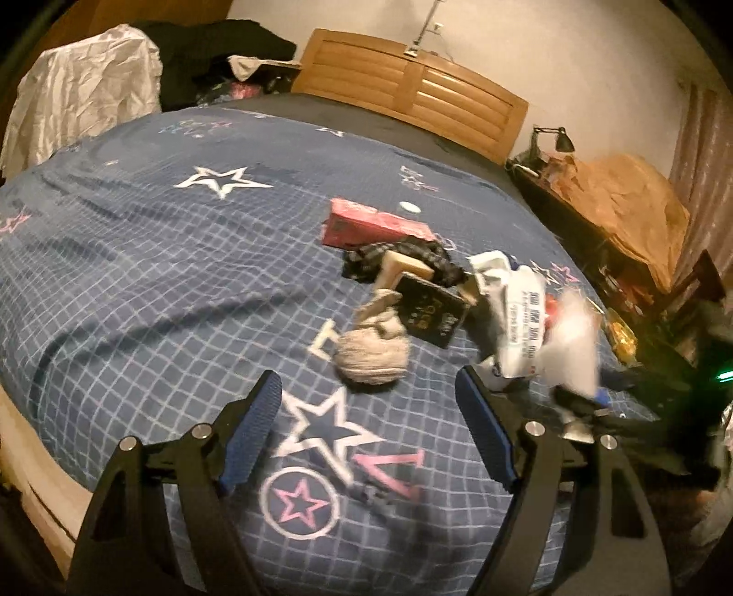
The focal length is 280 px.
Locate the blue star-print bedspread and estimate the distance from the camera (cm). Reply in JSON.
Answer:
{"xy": [151, 275], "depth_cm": 17.9}

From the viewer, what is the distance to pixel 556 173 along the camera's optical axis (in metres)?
1.314

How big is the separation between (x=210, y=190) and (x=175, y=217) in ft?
0.255

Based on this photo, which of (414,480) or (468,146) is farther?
(468,146)

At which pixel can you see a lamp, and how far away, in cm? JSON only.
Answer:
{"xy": [565, 142], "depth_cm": 110.7}

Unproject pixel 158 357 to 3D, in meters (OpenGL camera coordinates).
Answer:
(-0.131, -0.034, -0.136)

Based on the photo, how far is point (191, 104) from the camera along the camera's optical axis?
37.36 inches

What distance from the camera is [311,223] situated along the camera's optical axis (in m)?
0.312

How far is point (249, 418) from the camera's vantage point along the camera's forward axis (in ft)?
0.267

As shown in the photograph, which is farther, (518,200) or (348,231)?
(518,200)

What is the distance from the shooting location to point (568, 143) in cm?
110.3

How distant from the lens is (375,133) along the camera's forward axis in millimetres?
975

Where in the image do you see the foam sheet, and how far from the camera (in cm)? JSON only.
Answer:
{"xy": [573, 349], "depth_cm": 16.3}

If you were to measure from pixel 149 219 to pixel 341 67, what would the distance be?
5.857 feet

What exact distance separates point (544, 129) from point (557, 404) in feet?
6.183

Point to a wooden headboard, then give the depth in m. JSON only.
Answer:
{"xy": [412, 92], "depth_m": 1.370}

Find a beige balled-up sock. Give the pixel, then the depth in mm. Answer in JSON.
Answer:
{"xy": [374, 353], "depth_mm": 174}

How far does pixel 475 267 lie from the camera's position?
246 millimetres

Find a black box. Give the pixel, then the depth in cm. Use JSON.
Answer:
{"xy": [431, 314], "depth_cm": 22.8}

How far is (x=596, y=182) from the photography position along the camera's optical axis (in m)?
1.156

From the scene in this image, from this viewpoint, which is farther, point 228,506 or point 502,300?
point 502,300

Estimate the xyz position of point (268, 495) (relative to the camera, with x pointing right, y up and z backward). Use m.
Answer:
(-0.051, -0.098, -0.111)

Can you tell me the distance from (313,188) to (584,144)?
6.732 feet
